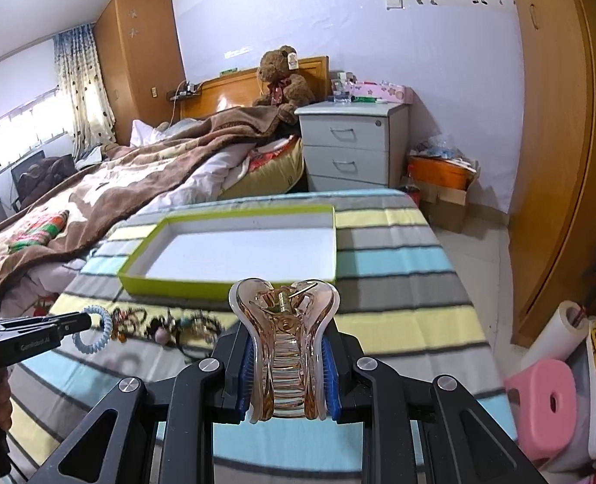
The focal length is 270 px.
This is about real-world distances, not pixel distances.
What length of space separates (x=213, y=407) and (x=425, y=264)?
29.0 centimetres

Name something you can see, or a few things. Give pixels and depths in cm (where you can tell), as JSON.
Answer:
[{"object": "hair tie", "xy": [91, 333]}, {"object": "teddy bear", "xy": [282, 77], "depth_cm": 114.3}, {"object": "grey nightstand", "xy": [351, 142], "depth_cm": 99.4}]

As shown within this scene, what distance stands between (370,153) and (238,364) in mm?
1026

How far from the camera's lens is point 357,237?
0.355 metres

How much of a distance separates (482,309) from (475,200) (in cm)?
70.7

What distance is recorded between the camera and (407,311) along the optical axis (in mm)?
242

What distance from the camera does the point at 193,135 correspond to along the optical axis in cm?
131.9

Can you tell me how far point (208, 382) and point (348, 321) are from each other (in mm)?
195

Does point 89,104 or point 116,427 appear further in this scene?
point 89,104

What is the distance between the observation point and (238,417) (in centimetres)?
6.2

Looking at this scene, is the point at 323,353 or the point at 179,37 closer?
the point at 323,353

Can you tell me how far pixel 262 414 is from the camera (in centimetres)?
7.9

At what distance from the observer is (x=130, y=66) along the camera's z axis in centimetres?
149.6

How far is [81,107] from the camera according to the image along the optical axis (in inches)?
67.40

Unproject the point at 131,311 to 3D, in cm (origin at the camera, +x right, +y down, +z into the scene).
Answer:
(-20.5, 8.6, 27.5)

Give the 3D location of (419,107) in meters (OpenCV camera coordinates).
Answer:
(0.624, -0.683, 1.128)

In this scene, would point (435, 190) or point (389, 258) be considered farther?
point (435, 190)

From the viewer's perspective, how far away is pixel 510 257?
0.940 m
